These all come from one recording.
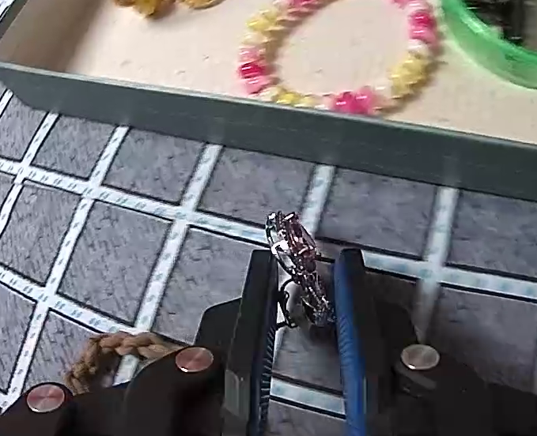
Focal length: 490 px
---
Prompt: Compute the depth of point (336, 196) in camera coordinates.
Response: Approximately 15.0 centimeters

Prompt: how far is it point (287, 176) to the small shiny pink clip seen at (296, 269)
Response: Approximately 3.8 centimeters

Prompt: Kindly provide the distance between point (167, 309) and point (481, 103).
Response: Approximately 12.2 centimeters

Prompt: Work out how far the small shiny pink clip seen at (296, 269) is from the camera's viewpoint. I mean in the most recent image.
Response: Approximately 12.9 centimeters

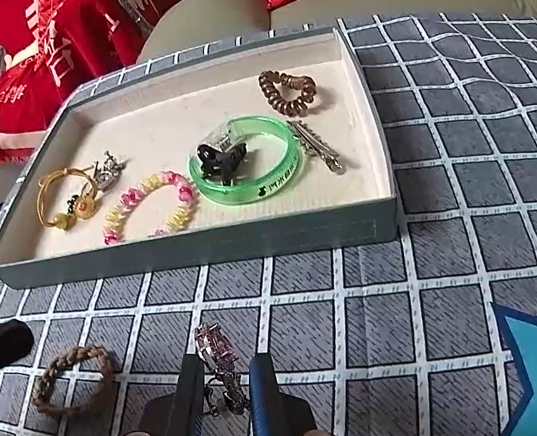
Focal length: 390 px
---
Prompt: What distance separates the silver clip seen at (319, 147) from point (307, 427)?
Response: Approximately 20.2 centimeters

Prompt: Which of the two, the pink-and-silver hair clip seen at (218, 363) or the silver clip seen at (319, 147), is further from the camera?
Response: The silver clip

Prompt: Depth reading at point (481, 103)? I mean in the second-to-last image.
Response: Approximately 14.7 centimeters

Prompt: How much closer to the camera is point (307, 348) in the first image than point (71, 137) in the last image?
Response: 23.9 centimeters

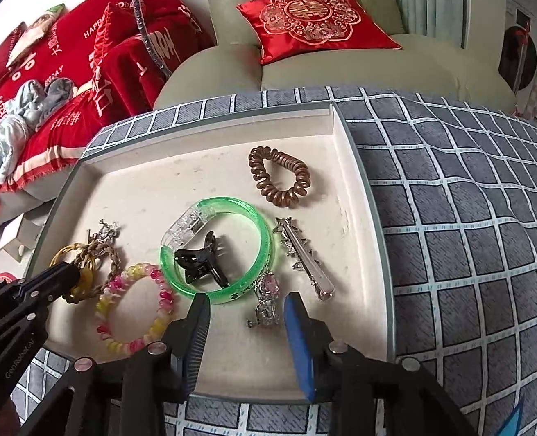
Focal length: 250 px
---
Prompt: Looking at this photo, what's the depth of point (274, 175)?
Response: Approximately 20.5 centimeters

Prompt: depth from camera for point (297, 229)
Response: Approximately 17.3 centimeters

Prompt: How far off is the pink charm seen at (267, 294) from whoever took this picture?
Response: Approximately 14.5 centimeters

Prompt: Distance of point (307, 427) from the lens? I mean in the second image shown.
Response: Approximately 8.5 centimeters

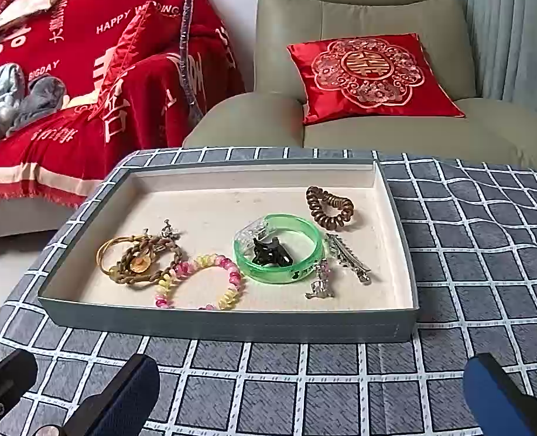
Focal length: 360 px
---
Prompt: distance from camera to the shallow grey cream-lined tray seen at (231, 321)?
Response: Approximately 22.7 centimeters

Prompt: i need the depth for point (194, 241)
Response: Approximately 33.9 centimeters

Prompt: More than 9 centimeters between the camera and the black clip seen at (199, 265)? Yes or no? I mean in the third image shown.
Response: Yes

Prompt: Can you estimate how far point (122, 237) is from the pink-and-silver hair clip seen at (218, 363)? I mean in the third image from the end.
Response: Approximately 16.6 centimeters

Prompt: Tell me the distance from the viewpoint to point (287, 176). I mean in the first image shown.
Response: Approximately 15.6 centimeters

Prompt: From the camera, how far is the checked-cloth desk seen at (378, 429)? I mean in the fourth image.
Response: Approximately 17.8 centimeters

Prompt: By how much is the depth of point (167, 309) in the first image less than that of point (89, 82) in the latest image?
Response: 122.3 centimeters

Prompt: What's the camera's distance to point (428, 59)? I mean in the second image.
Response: Approximately 31.5 centimeters

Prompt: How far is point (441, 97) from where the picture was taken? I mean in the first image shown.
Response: Approximately 15.1 centimeters

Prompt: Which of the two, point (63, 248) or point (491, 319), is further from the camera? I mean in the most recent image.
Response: Point (63, 248)

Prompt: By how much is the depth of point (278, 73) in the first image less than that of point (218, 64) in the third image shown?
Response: 39.2 centimeters

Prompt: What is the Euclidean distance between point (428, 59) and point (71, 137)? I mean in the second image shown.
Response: Approximately 36.4 centimeters

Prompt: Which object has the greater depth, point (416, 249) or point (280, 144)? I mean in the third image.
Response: Point (280, 144)

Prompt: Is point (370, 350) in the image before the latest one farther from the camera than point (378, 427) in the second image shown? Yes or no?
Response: No

